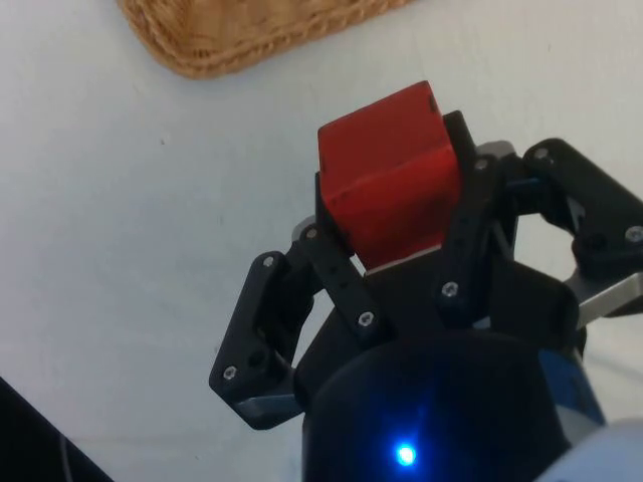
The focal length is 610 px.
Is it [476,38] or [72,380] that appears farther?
[72,380]

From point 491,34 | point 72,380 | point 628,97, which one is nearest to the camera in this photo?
point 491,34

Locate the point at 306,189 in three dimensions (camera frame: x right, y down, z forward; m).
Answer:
(-0.014, -0.054, 0.520)

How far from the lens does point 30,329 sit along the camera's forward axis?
0.613 metres

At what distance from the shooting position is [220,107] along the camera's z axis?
0.467 metres

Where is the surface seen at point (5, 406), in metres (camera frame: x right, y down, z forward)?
(-0.362, 0.176, 0.702)

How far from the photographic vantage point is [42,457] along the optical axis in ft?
2.536

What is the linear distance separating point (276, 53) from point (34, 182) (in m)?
0.250

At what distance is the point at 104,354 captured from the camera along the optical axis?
2.112 feet

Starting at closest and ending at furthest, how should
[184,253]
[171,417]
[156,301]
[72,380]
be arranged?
[184,253] → [156,301] → [72,380] → [171,417]

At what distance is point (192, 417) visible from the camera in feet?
2.375

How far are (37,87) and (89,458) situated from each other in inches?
19.68

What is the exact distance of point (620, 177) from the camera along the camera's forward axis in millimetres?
533

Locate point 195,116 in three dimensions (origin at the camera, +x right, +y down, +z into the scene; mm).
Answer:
(-98, -104, 471)

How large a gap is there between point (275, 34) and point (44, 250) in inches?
12.29

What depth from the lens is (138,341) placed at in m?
0.634

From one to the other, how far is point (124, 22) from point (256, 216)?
0.187m

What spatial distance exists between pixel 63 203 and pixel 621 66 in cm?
45.6

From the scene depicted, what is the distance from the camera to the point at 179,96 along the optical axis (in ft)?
1.507

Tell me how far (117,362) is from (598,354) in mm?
525

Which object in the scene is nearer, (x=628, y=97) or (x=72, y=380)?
(x=628, y=97)

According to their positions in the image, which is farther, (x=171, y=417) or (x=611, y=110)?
(x=171, y=417)

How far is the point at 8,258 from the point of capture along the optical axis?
552 mm
